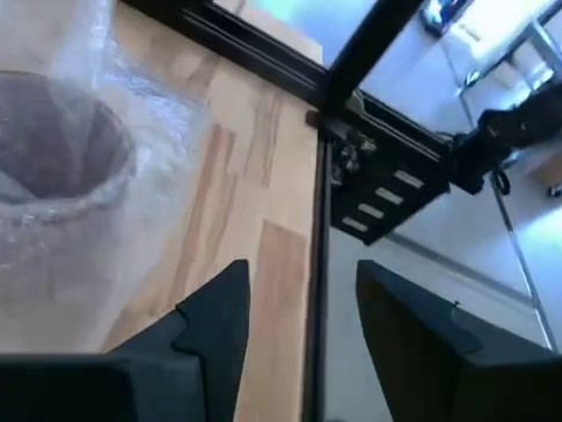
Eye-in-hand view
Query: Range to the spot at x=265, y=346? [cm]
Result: Approx. 27.1cm
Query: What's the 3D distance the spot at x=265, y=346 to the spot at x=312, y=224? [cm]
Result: Approx. 13.5cm
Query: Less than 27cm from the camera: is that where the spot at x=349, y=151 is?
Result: Nope
